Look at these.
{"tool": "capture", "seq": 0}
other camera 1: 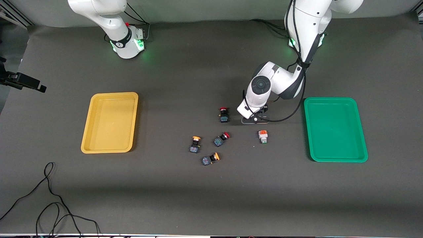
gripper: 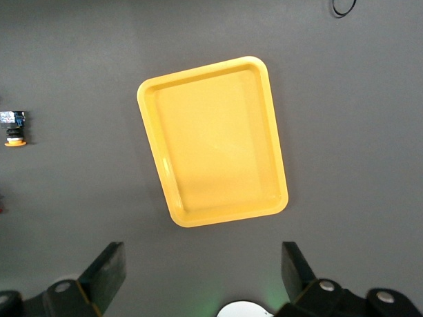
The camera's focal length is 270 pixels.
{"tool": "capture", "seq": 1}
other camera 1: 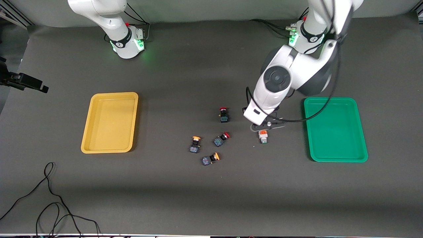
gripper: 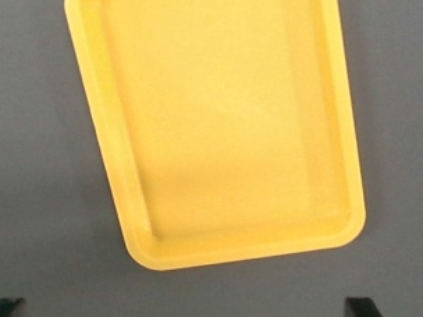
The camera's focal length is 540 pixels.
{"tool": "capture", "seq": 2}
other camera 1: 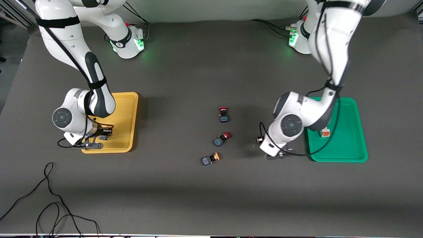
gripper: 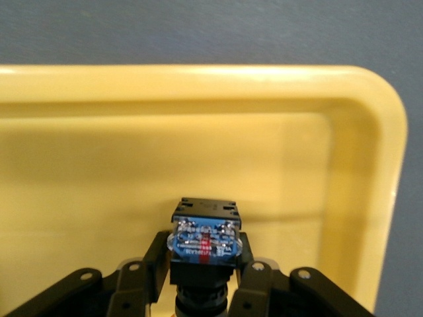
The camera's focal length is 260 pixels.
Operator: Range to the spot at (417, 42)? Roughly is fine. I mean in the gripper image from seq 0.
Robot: about 19 in
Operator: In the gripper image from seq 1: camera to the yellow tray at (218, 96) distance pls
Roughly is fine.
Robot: about 23 in
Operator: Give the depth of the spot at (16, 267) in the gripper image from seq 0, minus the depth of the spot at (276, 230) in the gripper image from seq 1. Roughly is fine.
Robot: 5 in
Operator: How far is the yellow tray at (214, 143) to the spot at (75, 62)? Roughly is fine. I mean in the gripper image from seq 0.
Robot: about 13 in
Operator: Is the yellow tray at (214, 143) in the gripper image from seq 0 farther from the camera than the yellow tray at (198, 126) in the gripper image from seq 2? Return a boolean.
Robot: true
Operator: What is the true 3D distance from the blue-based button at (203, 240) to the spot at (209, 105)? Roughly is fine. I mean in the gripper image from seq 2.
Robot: about 3 in
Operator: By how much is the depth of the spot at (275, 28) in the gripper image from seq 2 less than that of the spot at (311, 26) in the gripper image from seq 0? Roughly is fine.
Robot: 14 in
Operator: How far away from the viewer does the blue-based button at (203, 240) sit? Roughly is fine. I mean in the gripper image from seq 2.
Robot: about 5 in
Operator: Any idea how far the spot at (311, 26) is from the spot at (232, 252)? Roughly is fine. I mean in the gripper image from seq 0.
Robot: about 21 in
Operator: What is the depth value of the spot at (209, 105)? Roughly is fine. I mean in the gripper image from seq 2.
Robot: about 5 in
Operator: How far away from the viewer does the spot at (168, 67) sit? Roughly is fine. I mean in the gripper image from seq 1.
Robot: about 22 in
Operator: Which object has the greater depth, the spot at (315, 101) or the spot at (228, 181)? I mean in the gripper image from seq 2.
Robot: the spot at (228, 181)
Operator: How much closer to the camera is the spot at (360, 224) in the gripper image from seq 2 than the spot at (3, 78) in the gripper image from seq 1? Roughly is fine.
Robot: 18 in
